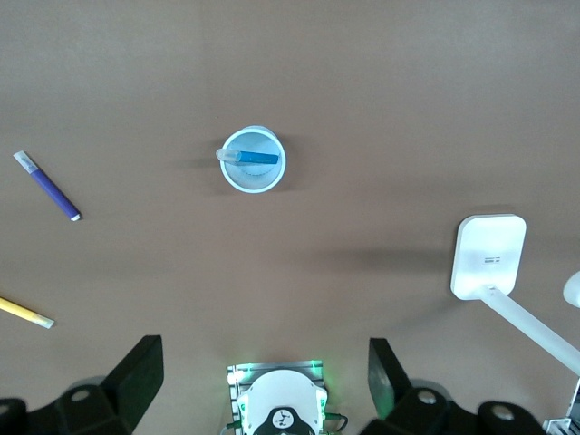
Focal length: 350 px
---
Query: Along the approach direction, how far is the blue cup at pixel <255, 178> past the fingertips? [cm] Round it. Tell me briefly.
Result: Around 41 cm to go.
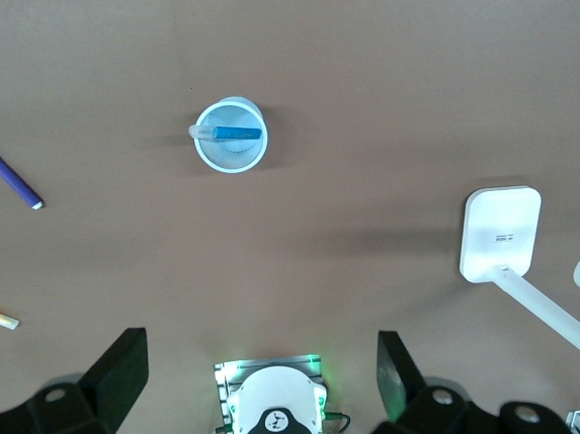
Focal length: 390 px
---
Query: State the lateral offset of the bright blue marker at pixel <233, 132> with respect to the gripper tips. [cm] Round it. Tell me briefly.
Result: 6 cm left, more or less.
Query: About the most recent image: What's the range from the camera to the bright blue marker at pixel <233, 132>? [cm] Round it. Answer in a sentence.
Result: The camera is 52 cm from the bright blue marker at pixel <233, 132>.
